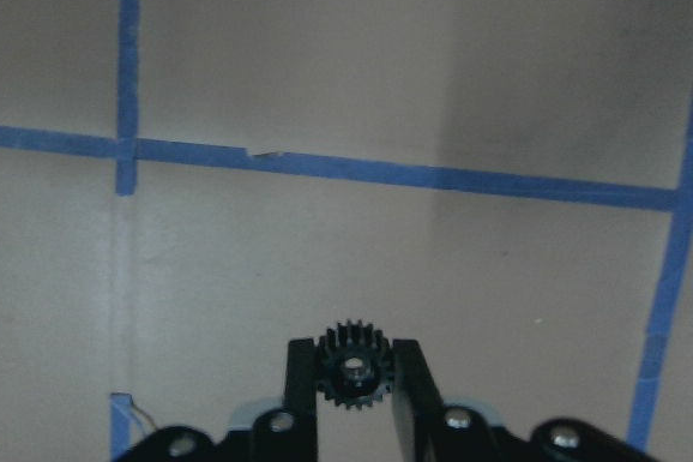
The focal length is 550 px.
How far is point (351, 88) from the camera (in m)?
0.24
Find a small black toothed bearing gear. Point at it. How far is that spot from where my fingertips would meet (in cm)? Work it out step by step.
Where the fingertips would meet: at (354, 378), depth: about 16.0 cm
Small black toothed bearing gear: at (355, 375), depth: about 14.9 cm
Forward = object depth - fingertip depth = 14.9 - 16.0 = -1.1 cm
Right of the fingertips: about 0.0 cm
Down from the fingertips: about -0.5 cm
Straight-line distance = sqrt(forward^2 + right^2 + down^2) = sqrt((-1.1)^2 + 0.0^2 + (-0.5)^2) = 1.2 cm
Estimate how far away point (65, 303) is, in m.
0.27
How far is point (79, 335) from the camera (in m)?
0.27
